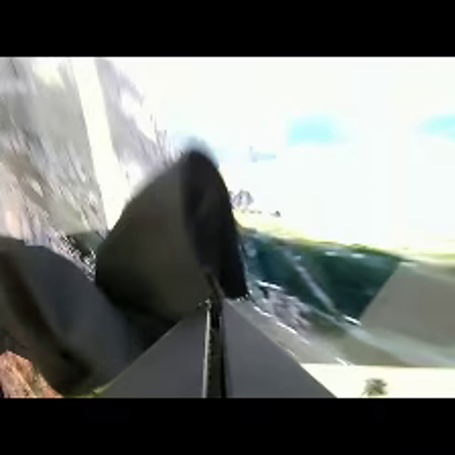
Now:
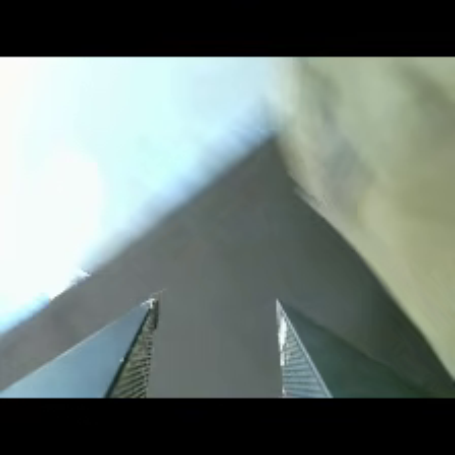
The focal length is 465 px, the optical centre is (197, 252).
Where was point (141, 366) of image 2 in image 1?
on the gripper
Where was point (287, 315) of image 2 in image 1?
on the gripper
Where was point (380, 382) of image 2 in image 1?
on the gripper
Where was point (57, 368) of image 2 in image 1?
on the gripper
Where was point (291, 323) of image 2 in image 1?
on the gripper
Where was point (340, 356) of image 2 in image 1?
on the gripper
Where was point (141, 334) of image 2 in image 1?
on the gripper
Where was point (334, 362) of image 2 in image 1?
on the gripper
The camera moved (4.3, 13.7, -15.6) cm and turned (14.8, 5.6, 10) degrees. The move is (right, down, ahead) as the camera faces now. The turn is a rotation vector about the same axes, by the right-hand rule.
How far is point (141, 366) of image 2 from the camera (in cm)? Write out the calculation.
Match in image 1: it moves with the camera, so can't triangulate
Depth ≈ 14.8 cm
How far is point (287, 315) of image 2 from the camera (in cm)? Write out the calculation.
Match in image 1: it moves with the camera, so can't triangulate
Depth ≈ 15.0 cm
